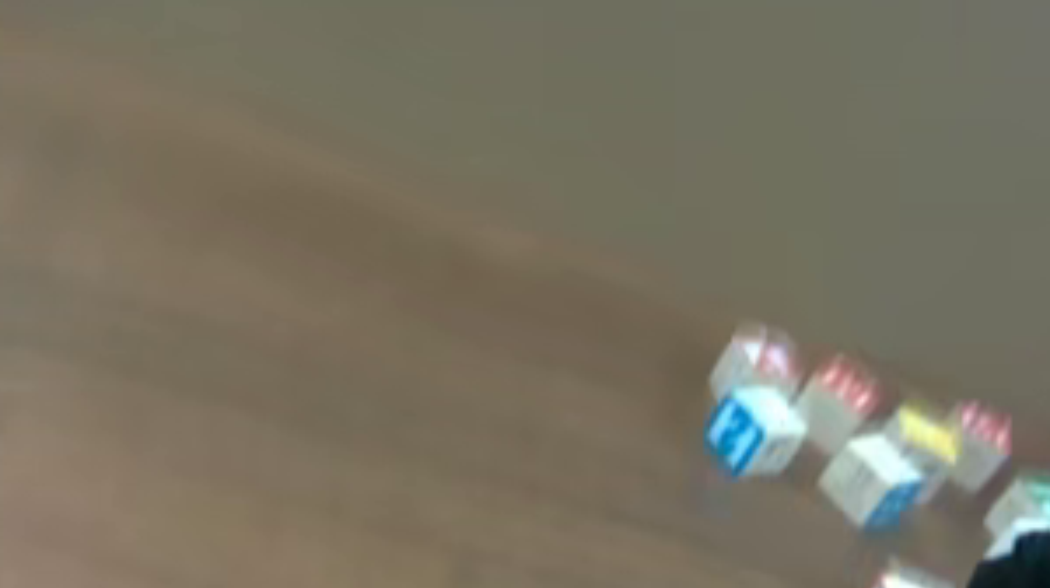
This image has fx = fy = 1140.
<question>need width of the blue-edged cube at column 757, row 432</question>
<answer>43 mm.</answer>
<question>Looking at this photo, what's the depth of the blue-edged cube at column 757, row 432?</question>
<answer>521 mm.</answer>
